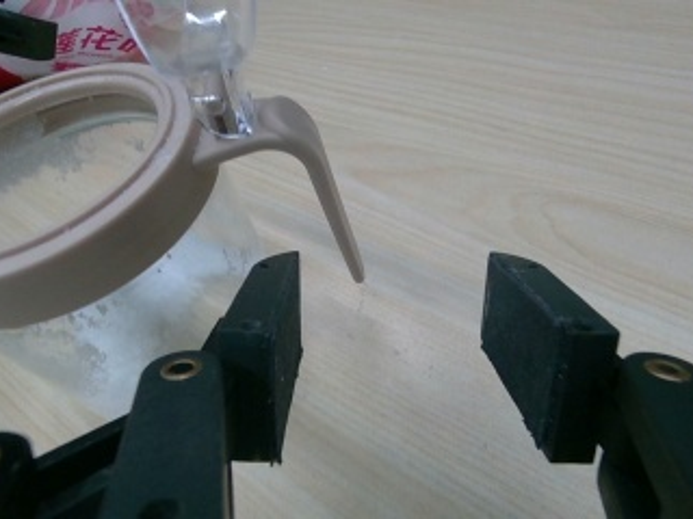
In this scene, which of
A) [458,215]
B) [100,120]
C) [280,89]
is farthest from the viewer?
[280,89]

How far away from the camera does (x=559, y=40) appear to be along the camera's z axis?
10.75 inches

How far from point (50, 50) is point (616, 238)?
338 mm

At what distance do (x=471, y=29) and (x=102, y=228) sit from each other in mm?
278

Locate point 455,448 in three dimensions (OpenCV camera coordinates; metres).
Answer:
(0.033, 0.058, 0.143)

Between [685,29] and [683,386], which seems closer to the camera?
[683,386]

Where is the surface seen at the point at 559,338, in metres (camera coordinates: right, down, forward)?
(0.032, 0.012, 0.070)

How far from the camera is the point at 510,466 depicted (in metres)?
0.138

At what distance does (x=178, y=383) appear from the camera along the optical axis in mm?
65

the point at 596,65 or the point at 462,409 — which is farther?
the point at 596,65

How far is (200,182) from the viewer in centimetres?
11.0

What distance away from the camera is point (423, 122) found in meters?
0.245

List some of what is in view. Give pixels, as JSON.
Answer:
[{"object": "open jar", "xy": [35, 217]}]

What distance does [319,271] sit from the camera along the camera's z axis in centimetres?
19.5

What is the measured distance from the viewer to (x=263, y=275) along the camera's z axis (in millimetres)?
90

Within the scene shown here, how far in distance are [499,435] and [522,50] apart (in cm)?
22.5

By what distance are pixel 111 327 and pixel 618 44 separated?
0.290 metres

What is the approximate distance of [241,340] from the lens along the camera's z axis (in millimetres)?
71
